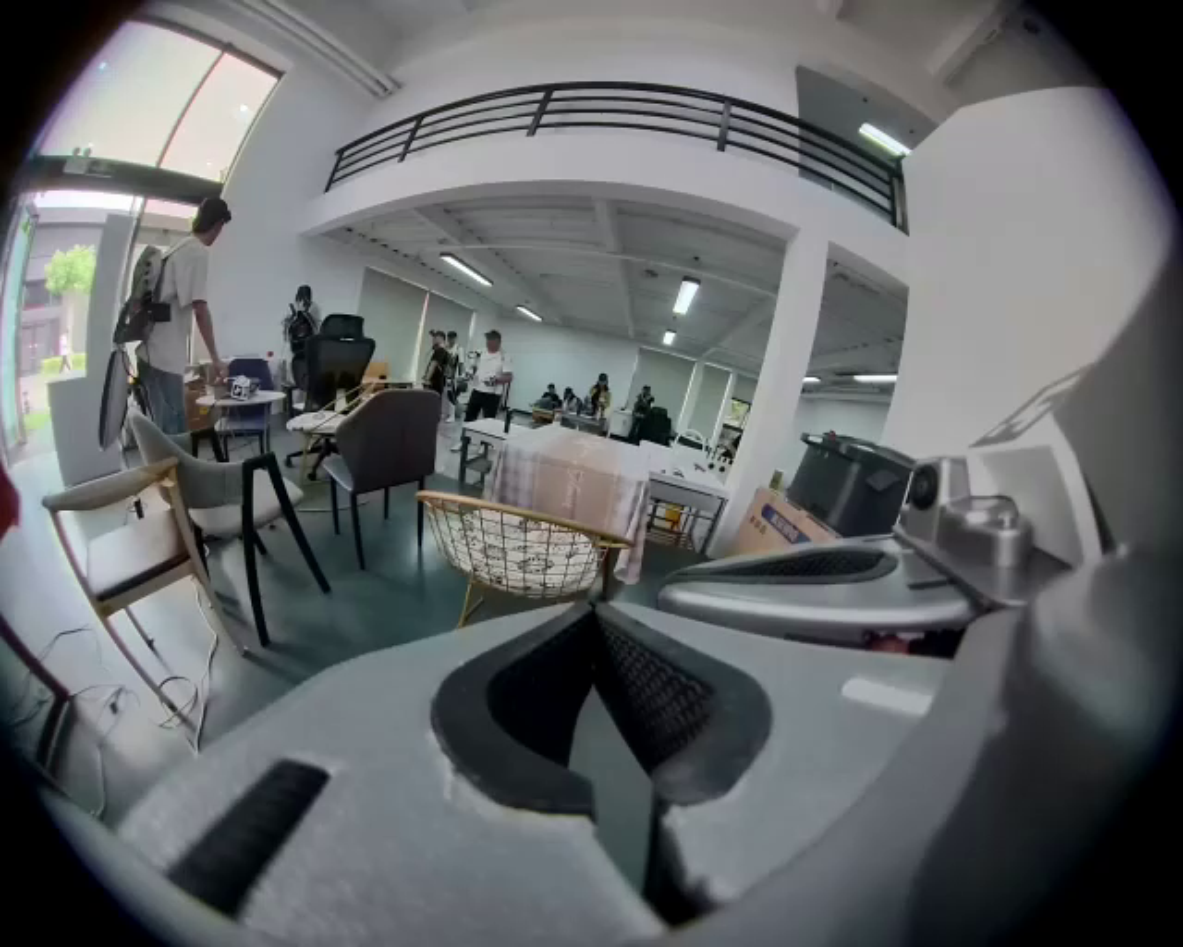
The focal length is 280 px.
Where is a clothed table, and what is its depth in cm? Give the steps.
Pixel: (579, 476)
Edge pixels: (500, 449), (644, 521)
Size in the image = √((644 - 500)² + (521 - 449)²) = 161 px
True size ≈ 65.5 cm
Depth = focal length · true size / size in the image = 280 · 65.5 / 161 = 113.9 cm
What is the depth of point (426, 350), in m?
4.707
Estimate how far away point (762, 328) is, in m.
3.647
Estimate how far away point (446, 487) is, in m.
2.050
